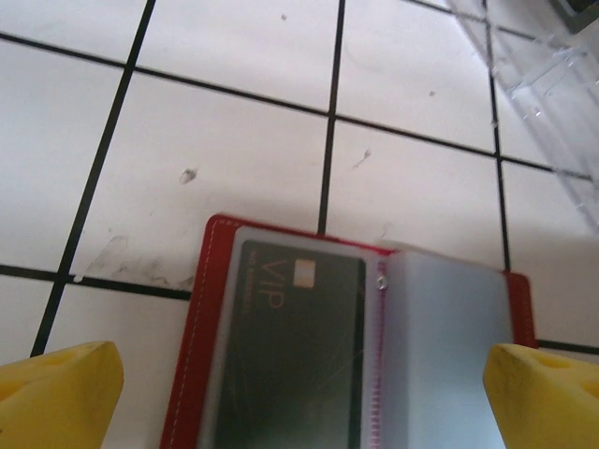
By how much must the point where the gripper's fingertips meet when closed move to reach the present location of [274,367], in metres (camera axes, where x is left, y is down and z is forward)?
(0.010, 0.019, 0.045)

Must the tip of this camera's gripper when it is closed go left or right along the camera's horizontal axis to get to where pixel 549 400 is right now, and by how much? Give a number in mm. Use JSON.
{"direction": "right", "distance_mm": 48}

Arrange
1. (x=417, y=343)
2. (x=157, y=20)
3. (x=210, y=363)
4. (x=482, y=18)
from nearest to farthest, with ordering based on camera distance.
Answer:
(x=210, y=363) < (x=417, y=343) < (x=157, y=20) < (x=482, y=18)

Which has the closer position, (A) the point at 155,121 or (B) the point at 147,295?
(B) the point at 147,295

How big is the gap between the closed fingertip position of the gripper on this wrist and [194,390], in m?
0.060

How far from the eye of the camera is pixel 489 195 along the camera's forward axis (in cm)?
19.9

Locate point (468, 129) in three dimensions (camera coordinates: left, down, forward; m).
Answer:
(-0.097, -0.055, 0.210)

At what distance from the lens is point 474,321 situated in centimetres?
16.4

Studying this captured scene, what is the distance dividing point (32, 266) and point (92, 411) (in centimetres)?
8.1

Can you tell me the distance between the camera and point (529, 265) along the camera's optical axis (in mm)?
191

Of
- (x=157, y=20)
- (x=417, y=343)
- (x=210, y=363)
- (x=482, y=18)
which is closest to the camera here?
(x=210, y=363)

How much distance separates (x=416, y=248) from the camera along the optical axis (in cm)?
17.8

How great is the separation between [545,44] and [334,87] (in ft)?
0.533

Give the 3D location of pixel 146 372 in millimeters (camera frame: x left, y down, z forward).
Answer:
(56, 54, 136)

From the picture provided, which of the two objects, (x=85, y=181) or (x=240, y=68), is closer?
(x=85, y=181)

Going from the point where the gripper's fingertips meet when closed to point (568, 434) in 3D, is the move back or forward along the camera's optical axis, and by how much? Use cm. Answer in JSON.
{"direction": "back", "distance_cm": 2.7}

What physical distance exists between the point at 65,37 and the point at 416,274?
0.193 m

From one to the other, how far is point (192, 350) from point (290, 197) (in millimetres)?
77

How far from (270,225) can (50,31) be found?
0.443 feet

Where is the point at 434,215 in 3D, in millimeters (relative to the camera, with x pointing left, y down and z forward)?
(-69, -6, 186)

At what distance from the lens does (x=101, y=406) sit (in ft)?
0.283

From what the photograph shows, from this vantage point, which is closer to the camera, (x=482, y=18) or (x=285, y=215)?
(x=285, y=215)

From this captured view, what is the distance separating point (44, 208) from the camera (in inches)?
5.69

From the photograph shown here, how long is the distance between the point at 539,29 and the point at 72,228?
306mm

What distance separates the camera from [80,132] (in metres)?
0.157

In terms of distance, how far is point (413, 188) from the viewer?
7.42 inches

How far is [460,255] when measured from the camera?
183mm
